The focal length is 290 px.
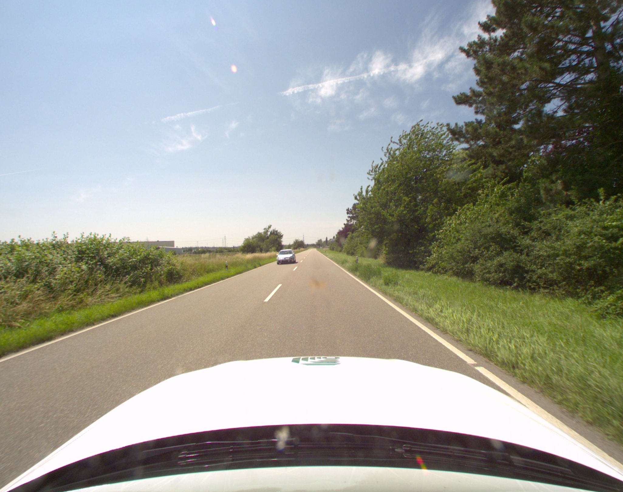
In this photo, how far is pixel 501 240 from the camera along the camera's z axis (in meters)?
10.7

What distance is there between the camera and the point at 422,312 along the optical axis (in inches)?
248

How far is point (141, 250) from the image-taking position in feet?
45.0

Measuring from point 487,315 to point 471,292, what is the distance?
4149 millimetres

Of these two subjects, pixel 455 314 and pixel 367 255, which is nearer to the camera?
pixel 455 314

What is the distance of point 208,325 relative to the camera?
609 cm

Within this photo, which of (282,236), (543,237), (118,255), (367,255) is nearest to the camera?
(543,237)

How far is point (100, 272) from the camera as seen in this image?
34.9 feet

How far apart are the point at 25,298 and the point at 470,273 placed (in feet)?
50.0

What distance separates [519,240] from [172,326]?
34.5 feet

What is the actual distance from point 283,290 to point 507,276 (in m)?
7.75

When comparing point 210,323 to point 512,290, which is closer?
point 210,323

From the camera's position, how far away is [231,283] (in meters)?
14.3

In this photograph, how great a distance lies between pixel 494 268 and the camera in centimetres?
1070

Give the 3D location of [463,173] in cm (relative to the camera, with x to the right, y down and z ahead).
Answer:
(1019, -482, 1975)

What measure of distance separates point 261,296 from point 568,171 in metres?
11.3

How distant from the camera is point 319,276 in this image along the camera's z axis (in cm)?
1572

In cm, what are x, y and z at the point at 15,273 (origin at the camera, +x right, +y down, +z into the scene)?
(-878, 80, 874)

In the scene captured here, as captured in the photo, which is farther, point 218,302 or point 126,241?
point 126,241

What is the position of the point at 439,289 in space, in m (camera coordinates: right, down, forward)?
(4.36, 1.45, 10.03)

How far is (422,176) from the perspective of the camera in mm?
22933

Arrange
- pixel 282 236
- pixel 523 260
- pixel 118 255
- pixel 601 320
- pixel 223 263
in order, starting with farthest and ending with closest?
pixel 282 236 → pixel 223 263 → pixel 118 255 → pixel 523 260 → pixel 601 320

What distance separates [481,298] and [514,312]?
149 cm
